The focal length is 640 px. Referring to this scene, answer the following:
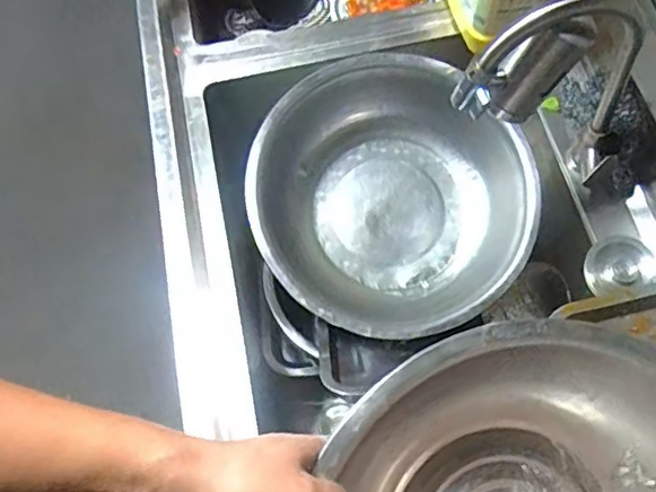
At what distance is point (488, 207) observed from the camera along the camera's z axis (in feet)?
2.665

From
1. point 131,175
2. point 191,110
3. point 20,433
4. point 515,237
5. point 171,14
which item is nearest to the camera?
point 20,433

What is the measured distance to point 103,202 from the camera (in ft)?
6.826

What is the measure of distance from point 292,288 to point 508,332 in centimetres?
31.8

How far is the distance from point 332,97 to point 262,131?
0.359ft

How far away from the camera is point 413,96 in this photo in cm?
82.6

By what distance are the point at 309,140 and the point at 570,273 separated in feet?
1.386

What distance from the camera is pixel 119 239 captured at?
2.105m

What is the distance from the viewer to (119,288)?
2.125 metres

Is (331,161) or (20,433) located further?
(331,161)

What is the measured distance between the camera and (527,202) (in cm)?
75.2

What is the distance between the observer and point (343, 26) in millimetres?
874

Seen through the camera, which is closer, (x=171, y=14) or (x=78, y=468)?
(x=78, y=468)

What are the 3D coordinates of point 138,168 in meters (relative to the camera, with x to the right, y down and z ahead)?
(-0.573, -0.236, 2.022)

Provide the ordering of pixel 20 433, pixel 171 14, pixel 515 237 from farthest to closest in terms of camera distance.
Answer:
pixel 171 14 > pixel 515 237 > pixel 20 433

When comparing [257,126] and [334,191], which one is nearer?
[257,126]

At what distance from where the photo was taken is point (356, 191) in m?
0.847

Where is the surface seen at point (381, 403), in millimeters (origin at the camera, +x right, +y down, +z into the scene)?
(38, 111, 447)

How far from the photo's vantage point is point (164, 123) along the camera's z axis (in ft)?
2.690

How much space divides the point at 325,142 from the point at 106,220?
1436 millimetres

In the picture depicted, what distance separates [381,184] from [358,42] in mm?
195

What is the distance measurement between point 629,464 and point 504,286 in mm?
245

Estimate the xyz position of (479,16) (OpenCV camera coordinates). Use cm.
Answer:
(18.6, -28.3, 76.8)
